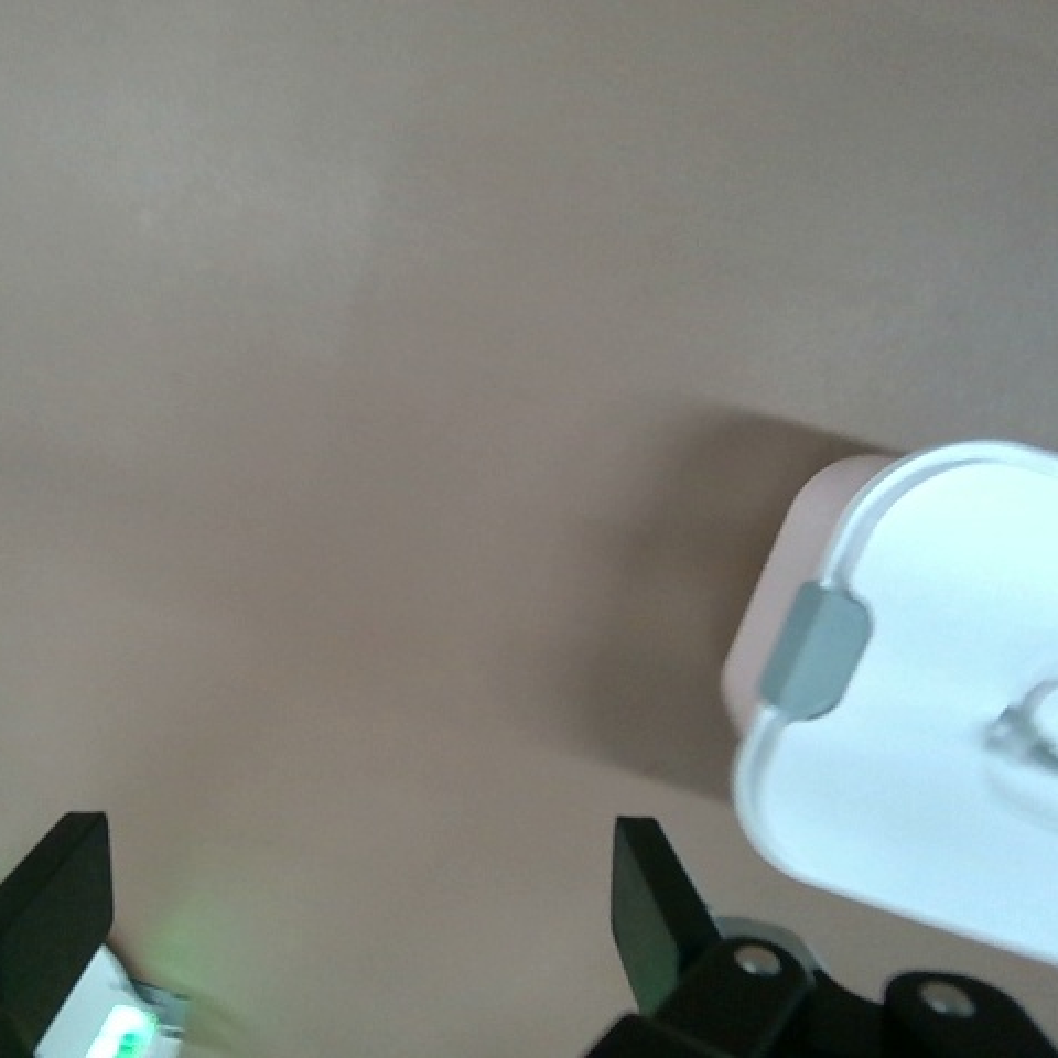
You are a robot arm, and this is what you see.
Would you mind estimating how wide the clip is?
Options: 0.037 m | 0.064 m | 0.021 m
0.037 m
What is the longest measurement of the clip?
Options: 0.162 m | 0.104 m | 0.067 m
0.067 m
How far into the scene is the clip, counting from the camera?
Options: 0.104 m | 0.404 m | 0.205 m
0.404 m
